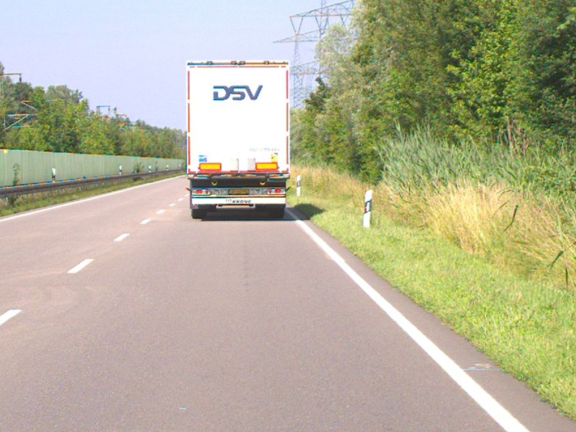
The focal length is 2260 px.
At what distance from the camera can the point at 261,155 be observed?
5515 cm

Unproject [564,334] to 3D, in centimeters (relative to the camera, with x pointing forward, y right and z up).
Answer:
(1759, 215, -92)

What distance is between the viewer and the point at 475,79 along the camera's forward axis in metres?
69.5

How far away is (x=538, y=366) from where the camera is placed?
1616cm

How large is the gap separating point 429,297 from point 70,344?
271 inches

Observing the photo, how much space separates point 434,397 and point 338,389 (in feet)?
2.67

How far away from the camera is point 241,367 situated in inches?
657

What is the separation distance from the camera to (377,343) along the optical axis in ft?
61.6

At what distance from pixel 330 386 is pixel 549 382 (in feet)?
4.83

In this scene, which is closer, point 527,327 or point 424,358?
point 424,358

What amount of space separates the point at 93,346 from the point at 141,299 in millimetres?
6102

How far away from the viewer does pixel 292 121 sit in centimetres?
5514

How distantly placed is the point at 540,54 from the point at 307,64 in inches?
342

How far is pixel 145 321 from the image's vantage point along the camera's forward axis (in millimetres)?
21148

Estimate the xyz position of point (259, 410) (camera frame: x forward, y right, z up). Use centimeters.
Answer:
(1388, -18, -119)

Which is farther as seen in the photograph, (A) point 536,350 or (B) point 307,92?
(B) point 307,92

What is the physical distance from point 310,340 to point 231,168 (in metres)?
36.2

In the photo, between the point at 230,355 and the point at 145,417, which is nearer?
the point at 145,417

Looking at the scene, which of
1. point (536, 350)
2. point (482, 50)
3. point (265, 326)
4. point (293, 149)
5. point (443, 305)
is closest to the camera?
point (536, 350)

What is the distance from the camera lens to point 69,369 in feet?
54.1

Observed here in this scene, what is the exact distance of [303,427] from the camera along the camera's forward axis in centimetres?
1294

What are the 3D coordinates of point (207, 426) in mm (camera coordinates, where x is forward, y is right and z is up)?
(12937, -460, -1198)

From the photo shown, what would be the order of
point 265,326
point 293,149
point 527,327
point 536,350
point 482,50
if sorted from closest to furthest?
point 536,350 < point 527,327 < point 265,326 < point 293,149 < point 482,50
